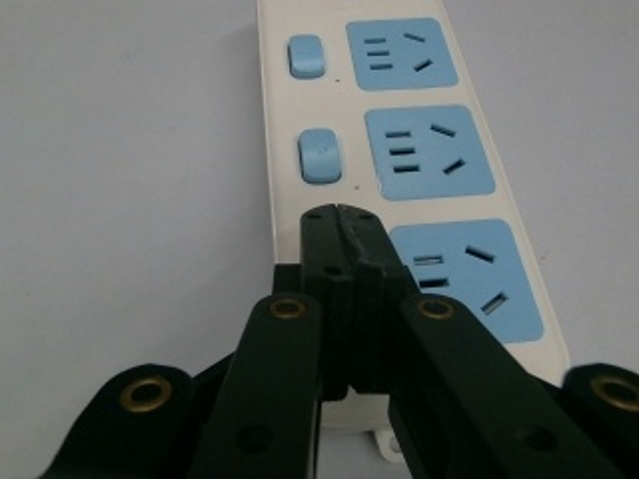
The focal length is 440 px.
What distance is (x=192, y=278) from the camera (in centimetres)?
14.1

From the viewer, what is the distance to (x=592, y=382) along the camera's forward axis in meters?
0.063

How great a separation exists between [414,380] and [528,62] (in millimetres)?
173

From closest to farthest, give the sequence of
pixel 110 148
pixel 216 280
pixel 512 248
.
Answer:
1. pixel 512 248
2. pixel 216 280
3. pixel 110 148

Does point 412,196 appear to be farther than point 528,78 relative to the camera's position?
No

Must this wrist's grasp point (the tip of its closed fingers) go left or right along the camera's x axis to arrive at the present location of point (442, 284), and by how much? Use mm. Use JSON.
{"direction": "right", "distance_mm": 25}

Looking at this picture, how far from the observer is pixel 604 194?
163 millimetres

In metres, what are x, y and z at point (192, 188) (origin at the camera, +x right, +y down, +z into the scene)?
(-0.046, -0.018, 0.155)

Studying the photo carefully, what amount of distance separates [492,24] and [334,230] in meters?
0.162

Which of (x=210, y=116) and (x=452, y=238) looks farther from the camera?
(x=210, y=116)

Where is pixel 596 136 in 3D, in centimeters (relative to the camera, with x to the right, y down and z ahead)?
(11.0, -4.1, 17.4)

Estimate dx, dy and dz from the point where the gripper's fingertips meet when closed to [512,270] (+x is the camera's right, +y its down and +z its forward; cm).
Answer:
(4.4, 0.6, 0.3)

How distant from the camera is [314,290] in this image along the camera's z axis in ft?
0.258

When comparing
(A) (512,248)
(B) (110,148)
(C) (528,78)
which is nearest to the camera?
(A) (512,248)

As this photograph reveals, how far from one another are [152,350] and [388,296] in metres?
0.085

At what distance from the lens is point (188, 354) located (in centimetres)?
13.0

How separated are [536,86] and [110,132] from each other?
0.572ft

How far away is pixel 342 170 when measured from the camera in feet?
0.418

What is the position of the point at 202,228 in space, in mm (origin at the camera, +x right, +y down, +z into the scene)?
(-40, -4, 149)

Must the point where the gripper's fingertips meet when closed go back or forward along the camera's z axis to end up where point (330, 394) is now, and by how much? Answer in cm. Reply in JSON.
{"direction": "back", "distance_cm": 3.2}

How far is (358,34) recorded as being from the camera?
0.152m

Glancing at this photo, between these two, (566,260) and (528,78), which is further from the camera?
(528,78)

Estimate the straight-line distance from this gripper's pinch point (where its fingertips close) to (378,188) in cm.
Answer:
2.4

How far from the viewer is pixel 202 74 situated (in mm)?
179

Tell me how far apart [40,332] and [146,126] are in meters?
0.083

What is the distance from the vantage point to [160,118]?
0.168 m
